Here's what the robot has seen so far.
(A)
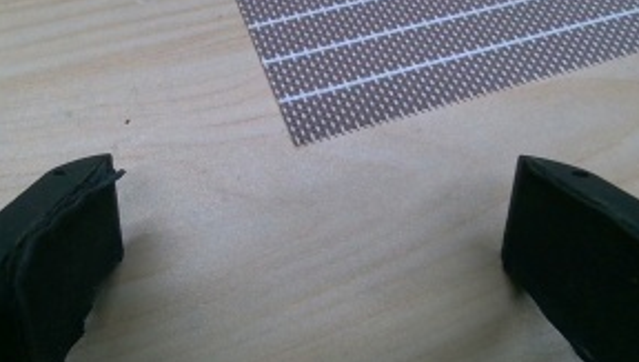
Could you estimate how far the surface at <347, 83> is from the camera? Roughly 4.8 inches
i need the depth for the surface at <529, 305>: Roughly 4.0 inches
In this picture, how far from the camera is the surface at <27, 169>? Roughly 4.1 inches
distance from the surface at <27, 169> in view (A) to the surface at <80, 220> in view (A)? Roughly 1.8 inches
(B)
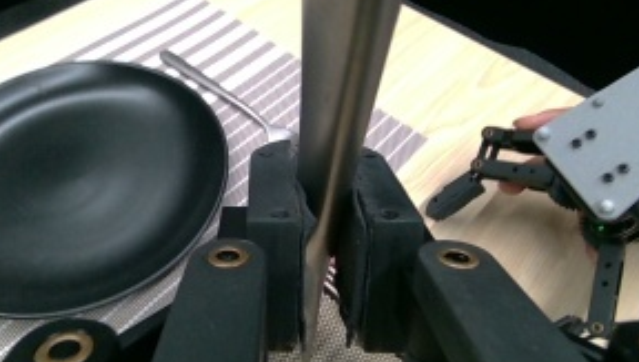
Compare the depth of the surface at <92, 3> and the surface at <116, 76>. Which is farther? The surface at <92, 3>
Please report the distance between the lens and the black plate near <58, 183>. Roughly 12.5 inches
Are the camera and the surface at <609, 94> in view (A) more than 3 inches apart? Yes
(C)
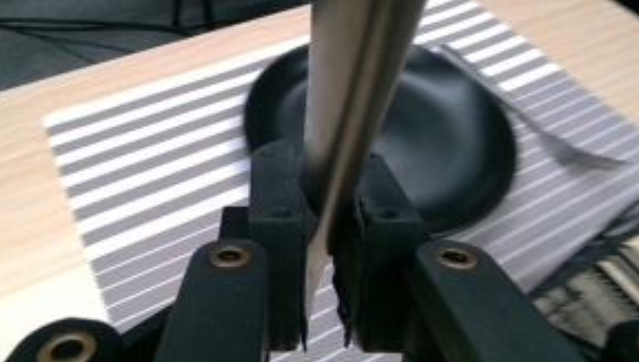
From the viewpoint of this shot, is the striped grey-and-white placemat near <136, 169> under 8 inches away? No
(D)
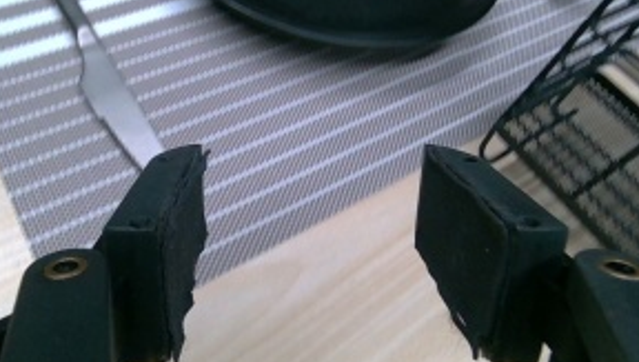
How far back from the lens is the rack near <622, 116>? Roughly 9.6 inches
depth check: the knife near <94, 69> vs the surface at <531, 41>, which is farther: The surface at <531, 41>
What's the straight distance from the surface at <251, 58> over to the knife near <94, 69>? Roughly 3.3 inches
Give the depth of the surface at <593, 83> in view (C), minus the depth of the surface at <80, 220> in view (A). 15.5 inches
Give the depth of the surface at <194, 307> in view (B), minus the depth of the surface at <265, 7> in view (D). -8.3 inches
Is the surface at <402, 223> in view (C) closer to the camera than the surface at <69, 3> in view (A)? Yes
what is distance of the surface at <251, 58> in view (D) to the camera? Roughly 10.4 inches
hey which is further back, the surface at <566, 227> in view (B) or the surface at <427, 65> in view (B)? The surface at <427, 65> in view (B)
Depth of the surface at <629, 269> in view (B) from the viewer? Roughly 13.3 inches
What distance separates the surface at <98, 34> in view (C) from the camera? Roughly 54.8 inches
